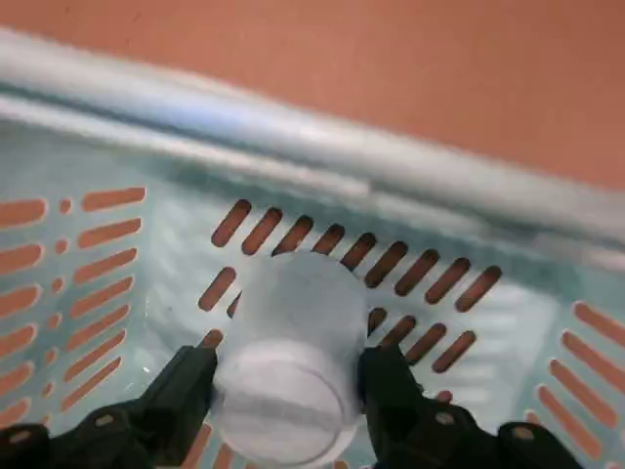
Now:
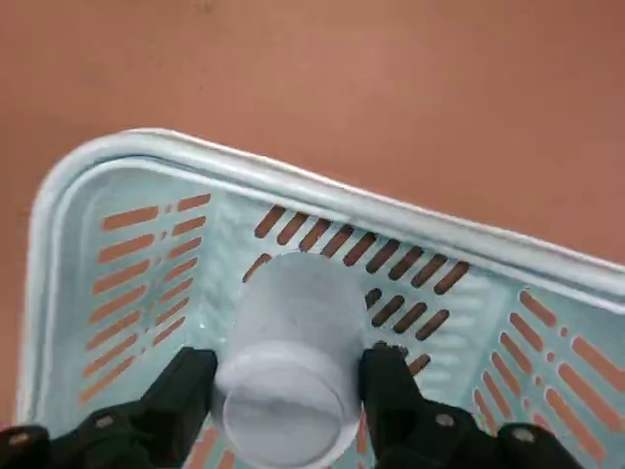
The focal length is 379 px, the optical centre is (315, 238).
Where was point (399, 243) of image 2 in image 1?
[408, 247]
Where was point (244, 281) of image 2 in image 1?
[201, 307]
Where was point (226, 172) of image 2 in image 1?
[79, 85]
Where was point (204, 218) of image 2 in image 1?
[139, 221]
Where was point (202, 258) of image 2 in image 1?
[140, 277]
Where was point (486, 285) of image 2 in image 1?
[524, 298]
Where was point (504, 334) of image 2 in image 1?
[555, 362]
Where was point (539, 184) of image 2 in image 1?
[591, 158]
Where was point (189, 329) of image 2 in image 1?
[131, 373]
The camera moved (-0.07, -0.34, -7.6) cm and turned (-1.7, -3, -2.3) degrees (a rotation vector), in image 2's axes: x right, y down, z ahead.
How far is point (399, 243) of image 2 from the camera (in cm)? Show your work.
In image 1: (408, 247)
Lens distortion: small
Without the rotation = (408, 247) rotated by (1.7, 3, 2.3) degrees = (429, 240)
Shift in x = 429 − 399 = 30 px
Pixels from centre = 429 − 315 = 114 px
Depth = (focal length × move right − pixels from centre × move ahead) ÷ shift = (379 × (-0.07) − 114 × (-7.6)) ÷ 30 = (-26.53 − (-866.4)) ÷ 30 = 839.87 ÷ 30 = 28.0 cm
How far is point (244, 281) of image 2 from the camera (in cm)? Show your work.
In image 1: (201, 307)
Lens distortion: small
Without the rotation = (201, 307) rotated by (1.7, 3, 2.3) degrees = (220, 290)
Shift in x = 220 − 244 = -24 px
Pixels from centre = 220 − 315 = -95 px
Depth = (focal length × move right − pixels from centre × move ahead) ÷ shift = (379 × (-0.07) − (-95) × (-7.6)) ÷ (-24) = (-26.53 − 722) ÷ (-24) = -748.53 ÷ (-24) = 31.2 cm
